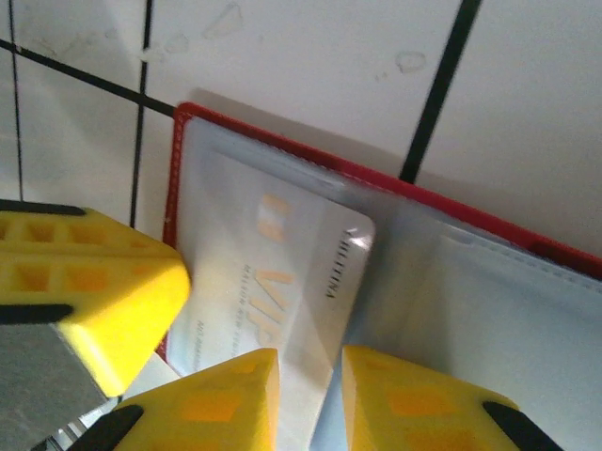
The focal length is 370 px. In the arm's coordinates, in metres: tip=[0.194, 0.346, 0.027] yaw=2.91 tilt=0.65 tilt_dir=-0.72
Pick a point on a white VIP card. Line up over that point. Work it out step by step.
White VIP card: at (275, 253)
Going straight down, the gripper lands at: (317, 359)
Gap right in the picture ≈ -0.012 m
Gap up in the picture ≈ 0.027 m
Picture right, in the arm's axes = (cos(yaw), sin(yaw)) = (cos(2.91), sin(2.91)) = (-0.973, 0.230)
Picture up, in the arm's axes = (-sin(yaw), cos(yaw)) = (-0.230, -0.973)
Move = gap right × picture right + gap up × picture up = -0.012 × (-0.973, 0.230) + 0.027 × (-0.230, -0.973) = (0.005, -0.029) m
New position = tip + move = (0.194, 0.346) + (0.005, -0.029) = (0.199, 0.317) m
Length of the move = √(0.005² + (-0.029)²) = 0.029 m
Already lined up (within 0.02 m)? 0.029 ≥ 0.02, so no
